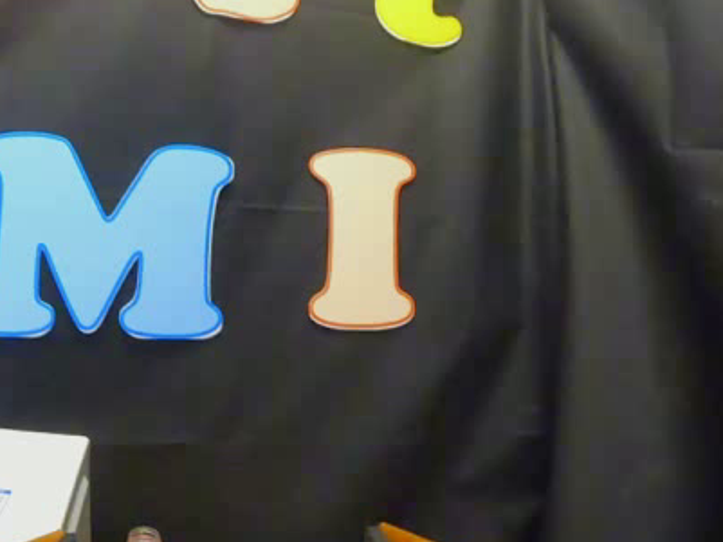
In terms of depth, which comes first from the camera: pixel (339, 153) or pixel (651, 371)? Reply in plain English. Between pixel (339, 153) and pixel (651, 371), the lens is nearest to pixel (651, 371).
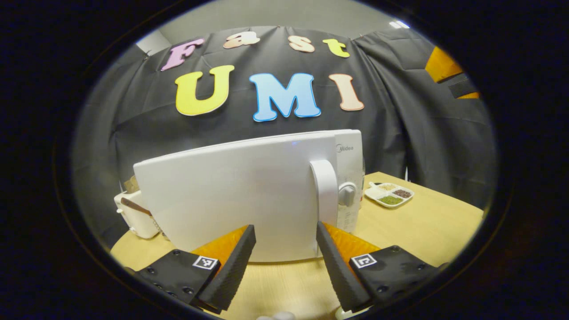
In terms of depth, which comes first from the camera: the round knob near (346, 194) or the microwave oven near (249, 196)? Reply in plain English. Between the round knob near (346, 194) and the microwave oven near (249, 196), the lens is nearest to the microwave oven.
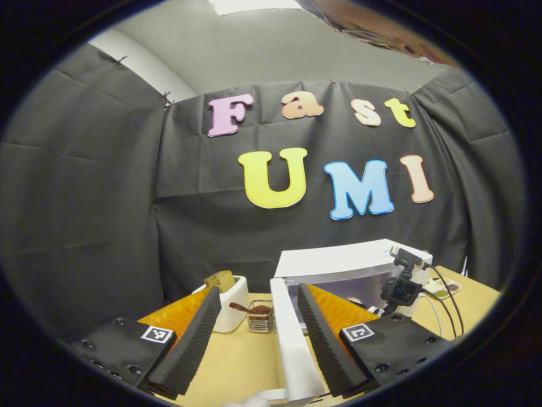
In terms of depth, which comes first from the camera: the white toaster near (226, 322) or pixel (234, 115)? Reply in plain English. Between the white toaster near (226, 322) and pixel (234, 115), the lens is nearest to the white toaster near (226, 322).
